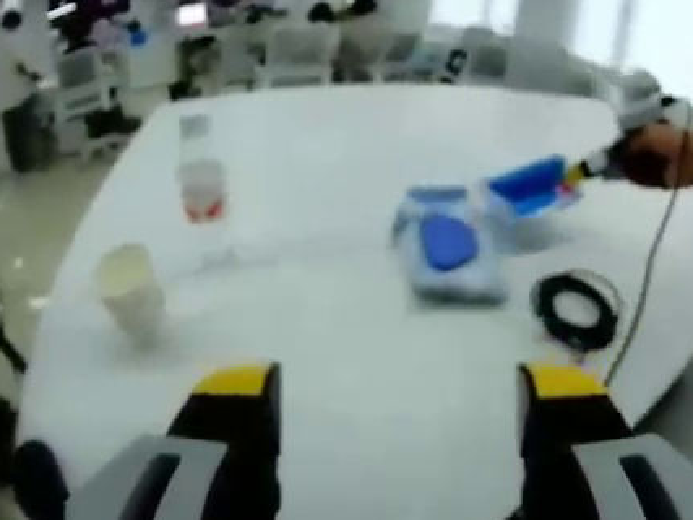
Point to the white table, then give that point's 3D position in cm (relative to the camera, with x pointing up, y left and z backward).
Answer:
(354, 377), at (-10.0, -0.5, -28.2)

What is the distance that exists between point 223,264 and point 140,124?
125.68 inches

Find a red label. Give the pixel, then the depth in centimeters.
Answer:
(203,187), 31.9 centimeters

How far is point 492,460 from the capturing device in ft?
0.708

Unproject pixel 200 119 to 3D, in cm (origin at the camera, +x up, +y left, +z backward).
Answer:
(12.8, 14.3, -28.9)

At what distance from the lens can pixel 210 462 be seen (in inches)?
2.55

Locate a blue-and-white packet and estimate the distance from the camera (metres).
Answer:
(443, 247), 0.399 metres

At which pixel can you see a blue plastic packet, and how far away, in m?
(529, 186), 0.413 m

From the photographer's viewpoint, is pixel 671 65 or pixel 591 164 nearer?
pixel 591 164

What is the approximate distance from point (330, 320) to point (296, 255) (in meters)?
0.105

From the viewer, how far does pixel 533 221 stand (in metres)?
0.462

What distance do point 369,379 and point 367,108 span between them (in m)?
0.773

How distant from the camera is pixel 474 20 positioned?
295.1 cm

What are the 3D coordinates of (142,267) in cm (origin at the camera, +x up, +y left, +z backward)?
(-1.1, 18.2, -26.7)

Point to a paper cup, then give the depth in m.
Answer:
(127, 291), 0.244 m

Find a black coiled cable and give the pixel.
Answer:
(576, 309)

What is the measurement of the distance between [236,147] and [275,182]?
0.191 m

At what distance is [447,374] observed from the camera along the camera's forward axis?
281 millimetres

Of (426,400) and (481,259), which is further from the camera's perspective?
(481,259)

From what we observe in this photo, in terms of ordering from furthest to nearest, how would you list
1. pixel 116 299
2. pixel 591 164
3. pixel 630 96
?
pixel 591 164
pixel 630 96
pixel 116 299

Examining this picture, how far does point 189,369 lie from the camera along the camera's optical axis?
0.919ft

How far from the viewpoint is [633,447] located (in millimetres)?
48

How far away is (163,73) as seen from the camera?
363.4 cm
